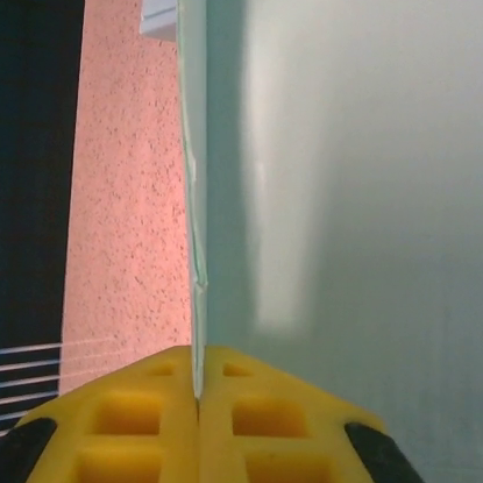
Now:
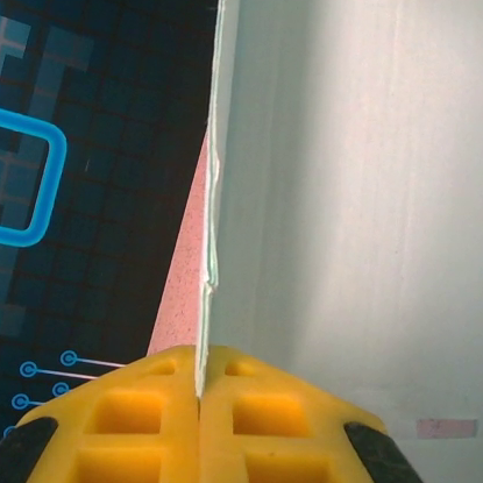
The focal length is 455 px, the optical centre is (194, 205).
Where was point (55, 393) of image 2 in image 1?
out of view
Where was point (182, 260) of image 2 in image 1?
[79, 226]
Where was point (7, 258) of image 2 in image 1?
out of view
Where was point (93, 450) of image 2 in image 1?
on the gripper
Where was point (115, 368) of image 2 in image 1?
[31, 352]
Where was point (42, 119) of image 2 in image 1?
out of view
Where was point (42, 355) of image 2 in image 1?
out of view
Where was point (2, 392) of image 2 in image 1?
out of view
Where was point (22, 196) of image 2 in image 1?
out of view
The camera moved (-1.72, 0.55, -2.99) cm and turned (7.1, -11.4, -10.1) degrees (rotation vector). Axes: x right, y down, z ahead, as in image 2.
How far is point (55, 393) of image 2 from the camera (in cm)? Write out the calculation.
Same point in image 1: out of view, so can't triangulate
Depth by eye ≈ 49.7 cm
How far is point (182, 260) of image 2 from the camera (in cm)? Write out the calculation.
Same point in image 1: (79, 226)
Lens distortion: small
Without the rotation = (79, 226) rotated by (-7.1, 11.4, 10.1) degrees = (164, 269)
Disparity in x = 164 − 182 = -18 px
Pixels from centre = 164 − 194 = -30 px
Depth = (focal length × move right − pixels from centre × move ahead) ÷ disparity = (455 × (-1.72) − (-30) × (-2.99)) ÷ (-18) = (-782.6 − 89.7) ÷ (-18) = -872.3 ÷ (-18) = 48.5 cm
